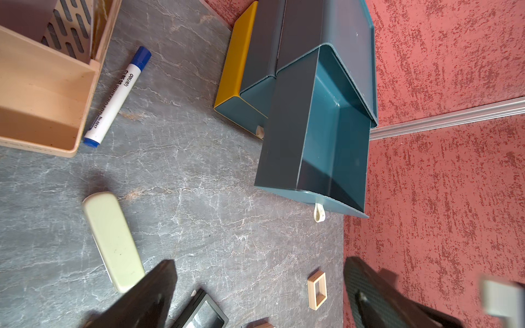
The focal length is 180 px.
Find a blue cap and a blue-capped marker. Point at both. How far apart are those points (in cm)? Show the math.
Blue cap: at (143, 55), depth ≈ 25.5 cm
Blue-capped marker: at (93, 137), depth ≈ 21.0 cm
Difference across the image ≈ 11.6 cm
Depth difference = 25.5 - 21.0 = 4.5 cm
Total distance = √(difference across the image² + depth difference²) = √(11.6² + 4.5²) = 12.4 cm
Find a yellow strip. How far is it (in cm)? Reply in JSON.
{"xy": [241, 34], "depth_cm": 34.4}
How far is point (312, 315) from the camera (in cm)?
51.4
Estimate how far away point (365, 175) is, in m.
0.296
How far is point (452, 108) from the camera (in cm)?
59.8
